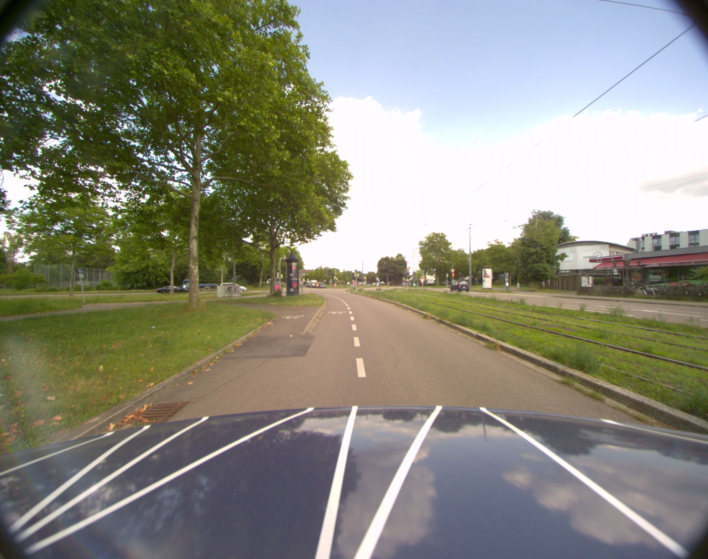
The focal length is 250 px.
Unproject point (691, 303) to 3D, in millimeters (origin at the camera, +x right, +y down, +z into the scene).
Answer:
(23251, 1438, 17209)

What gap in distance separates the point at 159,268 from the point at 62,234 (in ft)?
71.3

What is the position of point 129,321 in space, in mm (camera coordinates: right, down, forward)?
(-7875, 1361, 8670)

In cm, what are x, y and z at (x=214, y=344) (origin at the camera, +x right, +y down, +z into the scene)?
(-343, 152, 606)

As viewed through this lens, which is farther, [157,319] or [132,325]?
[157,319]

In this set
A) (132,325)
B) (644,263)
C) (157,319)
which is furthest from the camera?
(644,263)

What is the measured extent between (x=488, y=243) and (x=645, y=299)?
47.7 meters

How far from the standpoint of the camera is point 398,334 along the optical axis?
7.56 meters

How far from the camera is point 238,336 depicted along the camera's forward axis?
709cm

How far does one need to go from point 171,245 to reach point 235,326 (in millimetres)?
11114

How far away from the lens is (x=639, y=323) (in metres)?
8.67

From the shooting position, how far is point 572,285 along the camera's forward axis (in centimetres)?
3611

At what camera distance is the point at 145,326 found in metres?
7.86

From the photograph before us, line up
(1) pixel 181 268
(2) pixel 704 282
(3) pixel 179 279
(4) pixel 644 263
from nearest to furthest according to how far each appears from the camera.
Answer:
(2) pixel 704 282 → (4) pixel 644 263 → (3) pixel 179 279 → (1) pixel 181 268

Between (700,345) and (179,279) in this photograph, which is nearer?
(700,345)

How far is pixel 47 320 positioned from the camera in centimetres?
1018

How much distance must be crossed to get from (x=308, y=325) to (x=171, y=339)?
4082 millimetres

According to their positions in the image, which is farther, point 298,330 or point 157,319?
point 157,319

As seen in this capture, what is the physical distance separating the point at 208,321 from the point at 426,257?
75827 mm

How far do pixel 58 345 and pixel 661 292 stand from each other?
33621 mm

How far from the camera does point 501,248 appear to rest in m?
62.1

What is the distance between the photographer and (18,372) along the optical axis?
4147 mm

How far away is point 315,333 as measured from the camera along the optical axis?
8127 millimetres
